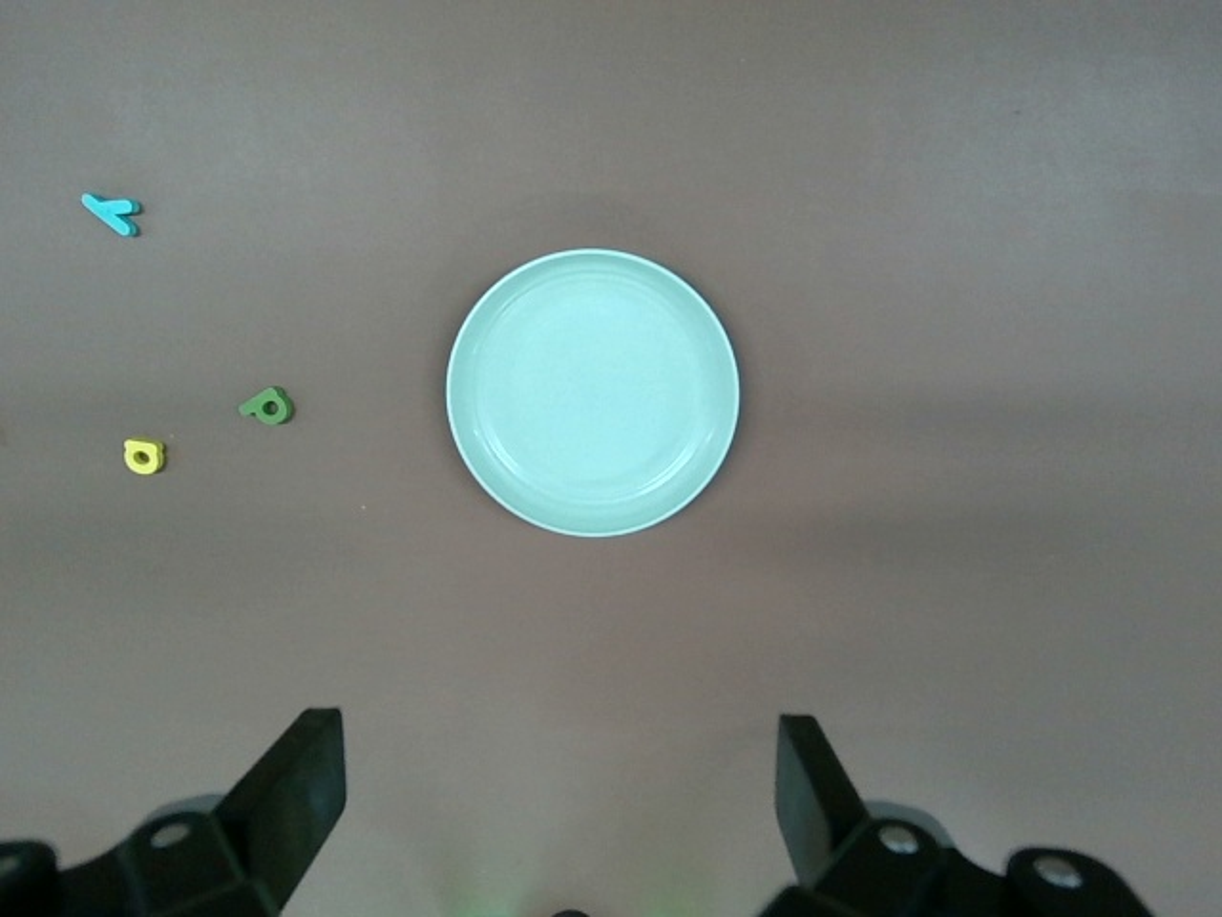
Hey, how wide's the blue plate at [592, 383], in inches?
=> I'd say 7.7 in.
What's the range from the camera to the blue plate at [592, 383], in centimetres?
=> Estimated at 51.8 cm.
